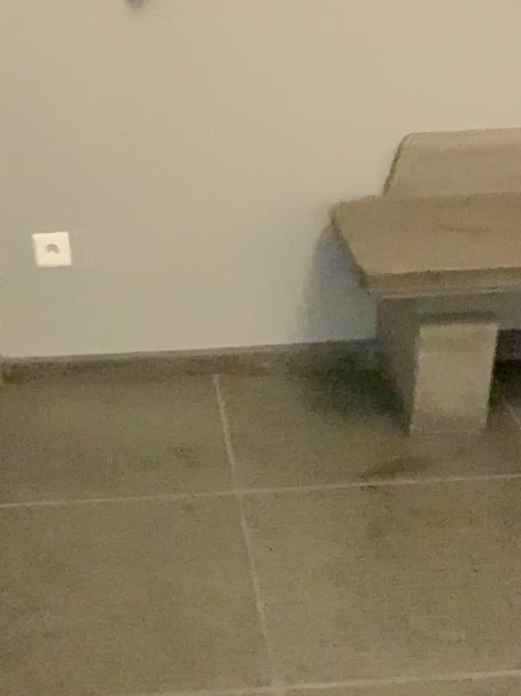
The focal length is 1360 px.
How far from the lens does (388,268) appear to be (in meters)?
2.94

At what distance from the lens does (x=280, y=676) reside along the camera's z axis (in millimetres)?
2324

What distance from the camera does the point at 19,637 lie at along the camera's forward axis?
2422 millimetres

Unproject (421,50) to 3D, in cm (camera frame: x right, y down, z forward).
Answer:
(38, -70, 323)

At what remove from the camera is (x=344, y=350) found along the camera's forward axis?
3.52 metres

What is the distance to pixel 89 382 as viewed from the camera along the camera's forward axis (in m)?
3.41

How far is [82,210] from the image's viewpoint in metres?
3.31

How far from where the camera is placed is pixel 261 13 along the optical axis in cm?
316

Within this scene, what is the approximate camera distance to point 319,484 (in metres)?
2.94

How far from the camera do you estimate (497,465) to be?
302cm

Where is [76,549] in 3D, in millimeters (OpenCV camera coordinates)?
(-369, 402, 2708)
